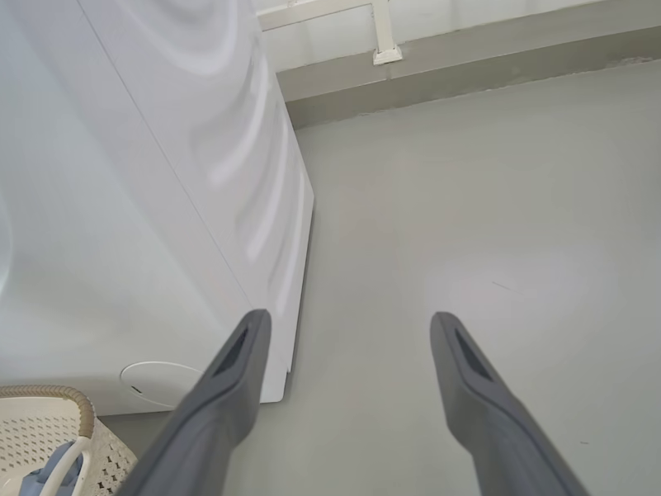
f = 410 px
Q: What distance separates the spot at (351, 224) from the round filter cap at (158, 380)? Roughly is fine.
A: Approx. 30 centimetres
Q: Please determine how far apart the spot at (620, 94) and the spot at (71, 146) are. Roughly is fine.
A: Approx. 71 centimetres
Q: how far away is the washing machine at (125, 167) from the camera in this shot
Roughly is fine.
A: Approx. 21 centimetres
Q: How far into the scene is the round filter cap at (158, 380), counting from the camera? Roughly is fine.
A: Approx. 35 centimetres
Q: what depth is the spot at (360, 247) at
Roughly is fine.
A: Approx. 50 centimetres
